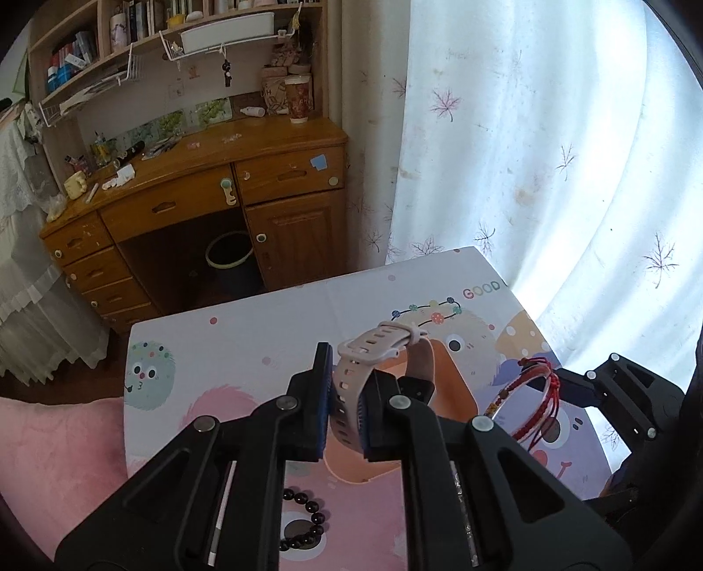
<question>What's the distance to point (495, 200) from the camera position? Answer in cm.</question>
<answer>Approximately 40.9 cm</answer>
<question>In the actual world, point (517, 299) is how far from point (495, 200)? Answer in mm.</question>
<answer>Approximately 181 mm</answer>
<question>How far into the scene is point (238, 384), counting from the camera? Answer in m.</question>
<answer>Approximately 0.320 m</answer>
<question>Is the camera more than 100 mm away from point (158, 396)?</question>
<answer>Yes</answer>
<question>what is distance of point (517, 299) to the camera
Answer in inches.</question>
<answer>Approximately 16.3 in</answer>
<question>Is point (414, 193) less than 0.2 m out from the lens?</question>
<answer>No</answer>
